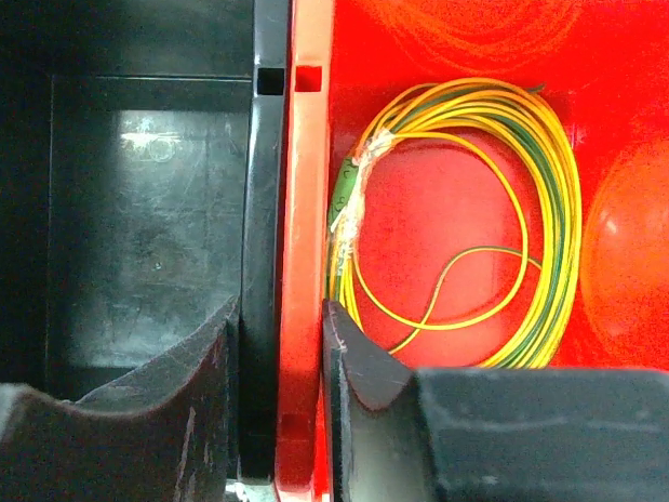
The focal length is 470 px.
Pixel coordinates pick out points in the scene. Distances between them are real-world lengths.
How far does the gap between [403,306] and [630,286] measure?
8.0 centimetres

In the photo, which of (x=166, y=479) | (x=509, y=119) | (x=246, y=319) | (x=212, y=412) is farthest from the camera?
(x=509, y=119)

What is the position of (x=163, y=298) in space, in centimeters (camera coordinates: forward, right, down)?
(19.8, -7.4, 2.0)

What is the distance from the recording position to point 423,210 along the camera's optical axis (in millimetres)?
195

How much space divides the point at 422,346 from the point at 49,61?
0.188 m

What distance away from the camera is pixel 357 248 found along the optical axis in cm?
19.3

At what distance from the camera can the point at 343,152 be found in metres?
0.191

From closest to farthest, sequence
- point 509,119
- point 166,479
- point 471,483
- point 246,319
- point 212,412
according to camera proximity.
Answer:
1. point 471,483
2. point 166,479
3. point 212,412
4. point 246,319
5. point 509,119

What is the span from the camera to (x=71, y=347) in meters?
0.199

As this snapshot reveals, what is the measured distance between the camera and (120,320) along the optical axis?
0.652 ft

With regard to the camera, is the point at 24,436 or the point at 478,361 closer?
the point at 24,436

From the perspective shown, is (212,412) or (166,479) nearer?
(166,479)

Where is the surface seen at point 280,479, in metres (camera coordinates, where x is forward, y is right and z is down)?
(0.120, -0.014, 0.059)

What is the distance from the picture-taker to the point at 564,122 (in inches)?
7.63

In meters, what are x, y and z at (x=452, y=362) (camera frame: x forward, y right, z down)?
(0.200, 0.049, 0.047)

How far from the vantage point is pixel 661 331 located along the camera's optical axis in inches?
5.92

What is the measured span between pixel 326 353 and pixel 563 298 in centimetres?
11.7

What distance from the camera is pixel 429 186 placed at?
7.66 inches

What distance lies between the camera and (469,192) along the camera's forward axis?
0.641 ft

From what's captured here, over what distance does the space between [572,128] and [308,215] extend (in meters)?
0.133

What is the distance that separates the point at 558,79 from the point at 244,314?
15.1 cm

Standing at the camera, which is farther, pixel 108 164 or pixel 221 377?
pixel 108 164

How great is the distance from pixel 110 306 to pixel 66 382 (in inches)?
1.58
